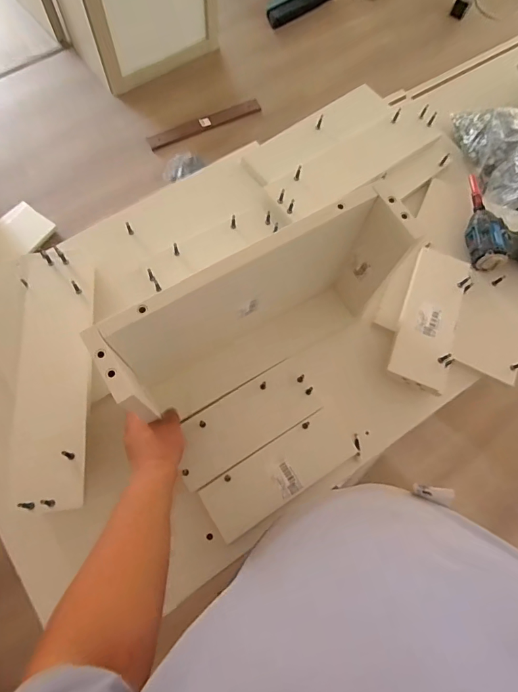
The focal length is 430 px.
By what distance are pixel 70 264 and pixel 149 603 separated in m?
0.539

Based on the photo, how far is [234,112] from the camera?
76.84 inches

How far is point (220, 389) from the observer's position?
2.441 ft

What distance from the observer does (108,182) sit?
1.897m

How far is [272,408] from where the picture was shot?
2.229ft

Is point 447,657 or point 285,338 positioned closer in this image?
point 447,657

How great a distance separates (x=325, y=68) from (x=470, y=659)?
2492 mm

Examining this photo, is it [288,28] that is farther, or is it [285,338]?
[288,28]

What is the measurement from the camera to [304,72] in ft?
6.933

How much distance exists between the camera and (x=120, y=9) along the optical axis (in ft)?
6.635

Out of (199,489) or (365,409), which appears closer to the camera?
(199,489)

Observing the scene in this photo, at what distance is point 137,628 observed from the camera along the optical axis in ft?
1.261

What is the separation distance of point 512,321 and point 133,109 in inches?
78.97

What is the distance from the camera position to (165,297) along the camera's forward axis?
0.478 metres

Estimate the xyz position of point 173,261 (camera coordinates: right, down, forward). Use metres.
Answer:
(-0.149, -0.146, 0.741)

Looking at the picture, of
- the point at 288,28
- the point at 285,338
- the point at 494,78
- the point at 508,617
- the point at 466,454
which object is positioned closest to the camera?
the point at 508,617

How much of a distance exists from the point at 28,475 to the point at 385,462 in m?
1.187

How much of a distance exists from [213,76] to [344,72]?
0.656 metres

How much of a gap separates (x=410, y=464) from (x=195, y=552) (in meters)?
1.186

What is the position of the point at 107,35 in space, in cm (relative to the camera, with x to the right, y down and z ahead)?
(-63.4, -129.5, 177.9)

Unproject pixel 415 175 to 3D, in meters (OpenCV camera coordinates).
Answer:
(0.315, -0.343, 0.856)

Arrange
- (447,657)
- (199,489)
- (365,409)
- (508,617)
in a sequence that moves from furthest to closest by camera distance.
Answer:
1. (365,409)
2. (199,489)
3. (508,617)
4. (447,657)

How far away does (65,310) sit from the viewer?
26.47 inches
